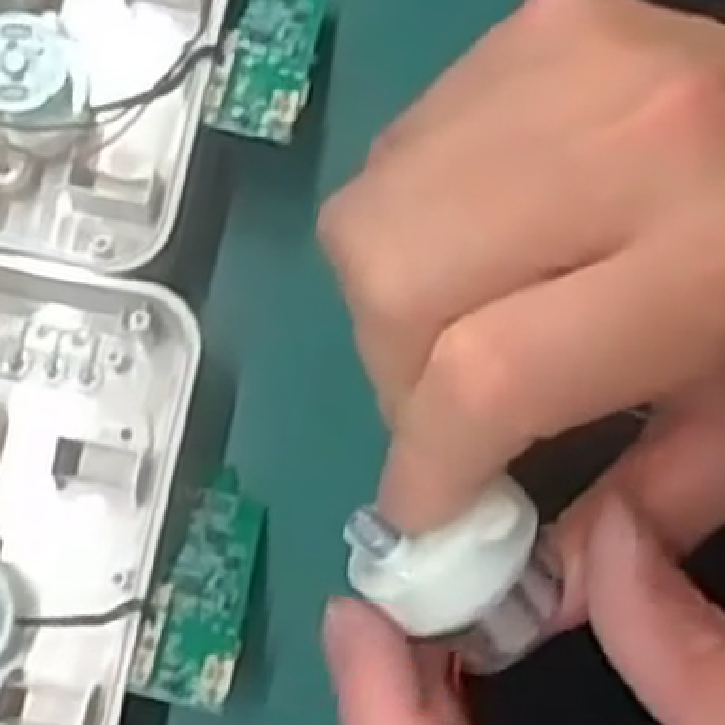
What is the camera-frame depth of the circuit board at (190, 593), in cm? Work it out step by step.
Edge pixels: (231, 473), (175, 707)
Actual size across the line of sight ~ 5.7 cm
Size in pixels = sqrt((231 - 175)**2 + (707 - 473)**2) = 241 px
Focal length ~ 1470 px
Distance = focal length * actual size / size in pixels = 1470 * 5.7 / 241 = 34.8 cm
